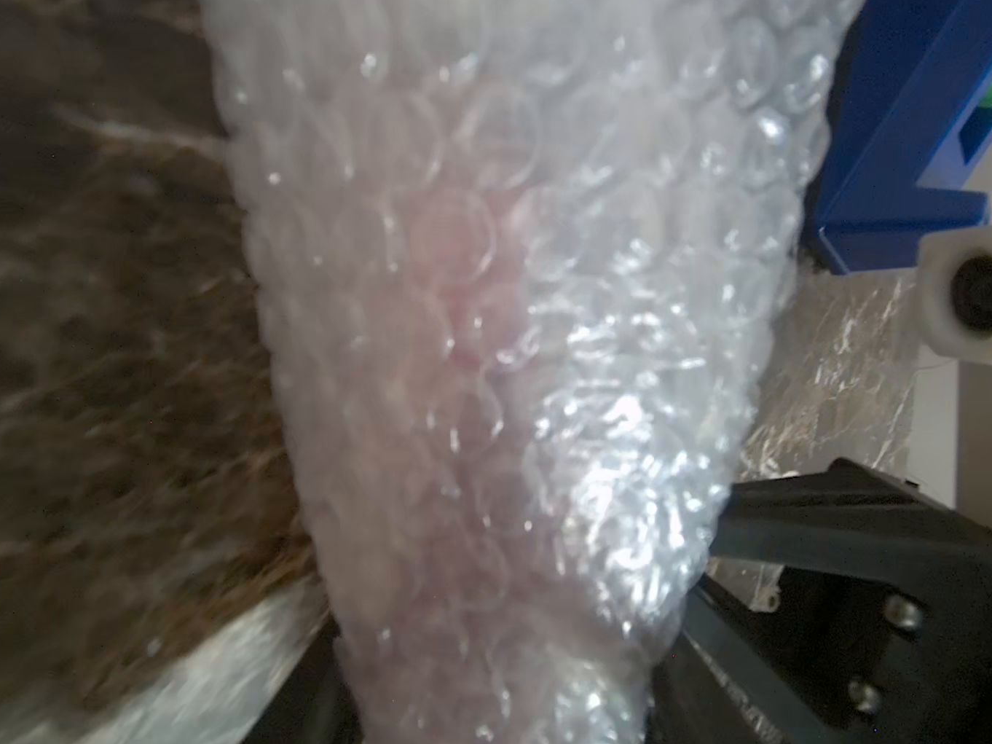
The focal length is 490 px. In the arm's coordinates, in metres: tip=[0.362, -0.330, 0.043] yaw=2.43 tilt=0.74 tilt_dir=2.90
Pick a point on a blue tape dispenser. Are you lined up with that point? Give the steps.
Blue tape dispenser: pixel (924, 101)
Going straight down, the gripper lands at: (497, 624)
Gap right in the image ~ 0.236 m
Gap up in the image ~ 0.131 m
Image right, in the arm's axes = (cos(yaw), sin(yaw)) = (cos(2.43), sin(2.43)) = (-0.757, 0.653)
Image up, in the arm's axes = (-sin(yaw), cos(yaw)) = (-0.653, -0.757)
Move = gap right * image right + gap up * image up = 0.236 * (-0.757, 0.653) + 0.131 * (-0.653, -0.757) = (-0.264, 0.055) m
Target = tip + move = (0.362, -0.330) + (-0.264, 0.055) = (0.098, -0.275) m
Distance to move = sqrt((-0.264)**2 + 0.055**2) = 0.270 m
Lined up (within 0.02 m)? 0.270 >= 0.02, so no
